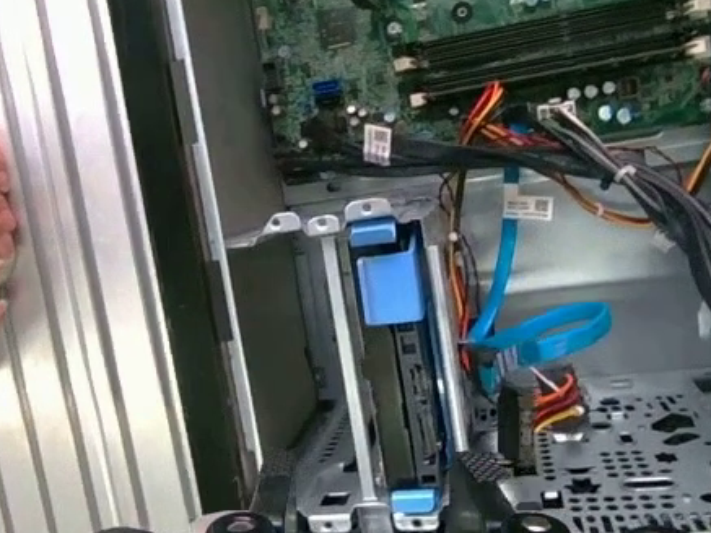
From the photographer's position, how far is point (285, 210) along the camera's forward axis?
0.403m

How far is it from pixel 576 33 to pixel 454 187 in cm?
10.9

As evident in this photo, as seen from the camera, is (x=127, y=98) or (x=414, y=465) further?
(x=414, y=465)

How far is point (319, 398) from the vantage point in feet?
1.357

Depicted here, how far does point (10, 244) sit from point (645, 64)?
0.419 meters

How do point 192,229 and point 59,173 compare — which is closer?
point 192,229

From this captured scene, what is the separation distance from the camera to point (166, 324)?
24.7cm

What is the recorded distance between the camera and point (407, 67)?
34.6cm

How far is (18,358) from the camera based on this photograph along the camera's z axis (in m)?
0.474

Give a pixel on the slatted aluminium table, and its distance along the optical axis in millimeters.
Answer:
[61,160], 438 millimeters

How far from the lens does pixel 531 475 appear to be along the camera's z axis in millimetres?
312

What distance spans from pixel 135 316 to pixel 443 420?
26.5 centimetres

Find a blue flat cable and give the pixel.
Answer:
(542, 325)

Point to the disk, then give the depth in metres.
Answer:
(402, 379), 0.258 metres

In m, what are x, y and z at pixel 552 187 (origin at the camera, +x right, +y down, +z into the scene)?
(0.114, -0.046, 0.376)

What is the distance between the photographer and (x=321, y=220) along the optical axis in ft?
0.808

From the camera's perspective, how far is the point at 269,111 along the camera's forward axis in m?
0.379

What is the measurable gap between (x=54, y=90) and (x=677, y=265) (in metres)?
0.414

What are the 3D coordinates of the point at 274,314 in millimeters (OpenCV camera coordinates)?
(-45, 26, 354)

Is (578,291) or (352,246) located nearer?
(352,246)
